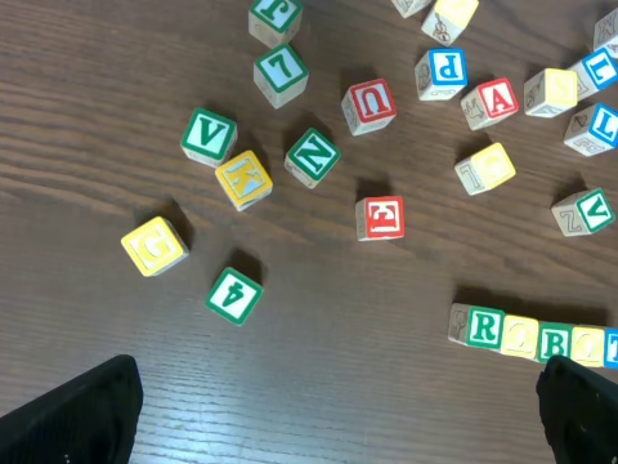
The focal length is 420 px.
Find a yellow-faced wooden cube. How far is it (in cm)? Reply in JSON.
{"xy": [155, 246], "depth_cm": 27.7}
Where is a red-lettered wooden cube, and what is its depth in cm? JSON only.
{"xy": [380, 210], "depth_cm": 30.9}
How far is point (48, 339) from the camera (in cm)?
28.7
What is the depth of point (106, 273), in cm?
29.8
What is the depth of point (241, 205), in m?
0.293
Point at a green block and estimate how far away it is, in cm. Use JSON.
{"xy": [234, 295], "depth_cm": 28.4}
